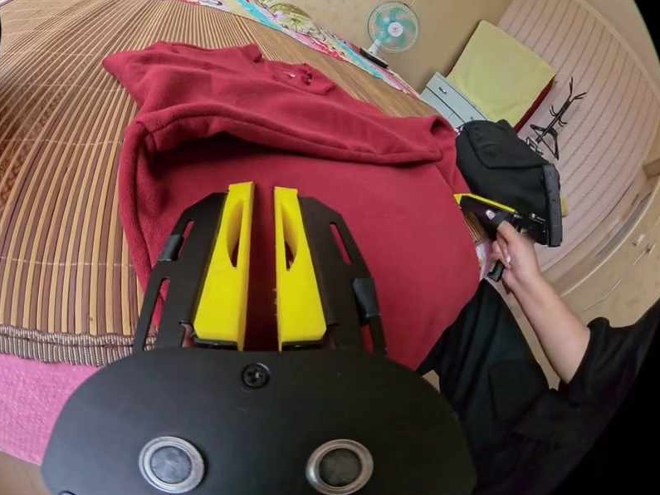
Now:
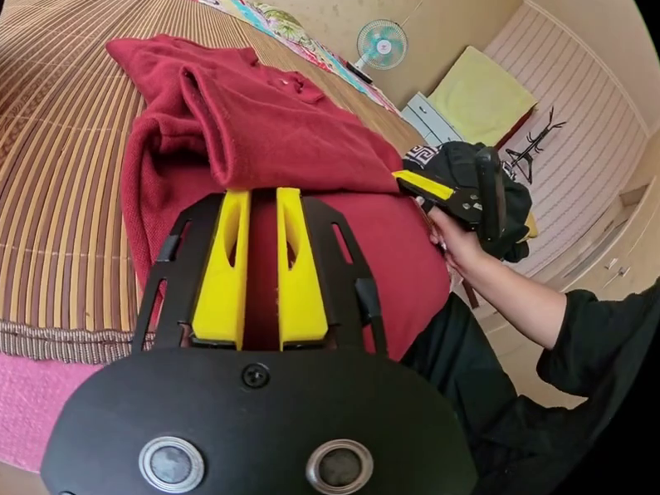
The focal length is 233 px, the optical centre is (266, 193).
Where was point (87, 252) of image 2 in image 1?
[91, 260]
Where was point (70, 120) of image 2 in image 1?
[75, 137]
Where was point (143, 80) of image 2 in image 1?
[135, 90]
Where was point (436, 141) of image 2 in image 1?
[458, 121]
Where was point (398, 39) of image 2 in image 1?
[409, 20]
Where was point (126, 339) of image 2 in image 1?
[127, 342]
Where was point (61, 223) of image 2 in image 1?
[67, 235]
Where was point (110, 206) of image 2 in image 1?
[113, 216]
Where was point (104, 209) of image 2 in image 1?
[106, 219]
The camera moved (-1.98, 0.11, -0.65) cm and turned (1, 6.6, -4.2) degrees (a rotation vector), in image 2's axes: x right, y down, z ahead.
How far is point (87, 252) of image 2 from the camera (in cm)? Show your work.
Match in image 1: (91, 260)
Lens distortion: too large to triangulate
Depth by eye ≈ 10.7 cm
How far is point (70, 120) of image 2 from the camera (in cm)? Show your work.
Match in image 1: (75, 137)
Lens distortion: too large to triangulate
Depth by eye ≈ 15.2 cm
